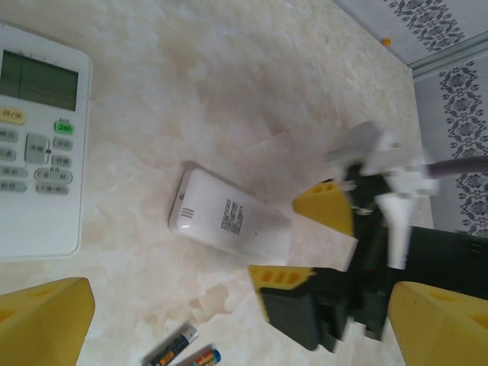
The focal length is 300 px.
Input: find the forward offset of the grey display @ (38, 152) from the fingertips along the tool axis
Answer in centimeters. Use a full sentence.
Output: Along where the gripper points, the separation between its tips and the grey display @ (38, 152) is 8.9 centimeters.
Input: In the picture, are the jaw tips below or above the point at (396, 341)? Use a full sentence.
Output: The jaw tips appear above the point at (396, 341) in the picture.
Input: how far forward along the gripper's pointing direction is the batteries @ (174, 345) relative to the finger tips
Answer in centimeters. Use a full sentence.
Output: In the gripper's forward direction, the gap from the tips to the batteries @ (174, 345) measures 7.2 centimeters.
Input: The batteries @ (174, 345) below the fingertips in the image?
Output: Yes.
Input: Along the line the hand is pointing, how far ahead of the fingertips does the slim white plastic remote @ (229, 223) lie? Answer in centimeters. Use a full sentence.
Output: In the pointing direction, the distance still to close between the jaws and the slim white plastic remote @ (229, 223) is 14.2 centimeters.
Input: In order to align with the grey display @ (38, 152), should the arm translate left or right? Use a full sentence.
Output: Horizontally, the grey display @ (38, 152) is offset from the gripper to the left.
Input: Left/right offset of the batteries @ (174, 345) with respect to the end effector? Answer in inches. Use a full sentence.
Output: Measured left/right from the fingertips, the batteries @ (174, 345) sits 1.9 inches to the left.
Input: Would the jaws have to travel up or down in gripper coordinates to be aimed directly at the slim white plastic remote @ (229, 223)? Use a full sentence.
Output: In the gripper's own frame, pointing straight at the slim white plastic remote @ (229, 223) requires the gripper to move down.
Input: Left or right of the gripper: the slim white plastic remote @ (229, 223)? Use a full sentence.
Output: In this image, the slim white plastic remote @ (229, 223) sits on the gripper's left.
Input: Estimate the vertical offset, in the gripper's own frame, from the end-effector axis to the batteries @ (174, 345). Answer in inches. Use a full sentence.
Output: The TCP, moving up or down in the gripper frame to center on the batteries @ (174, 345), needs to go 4.9 inches down.
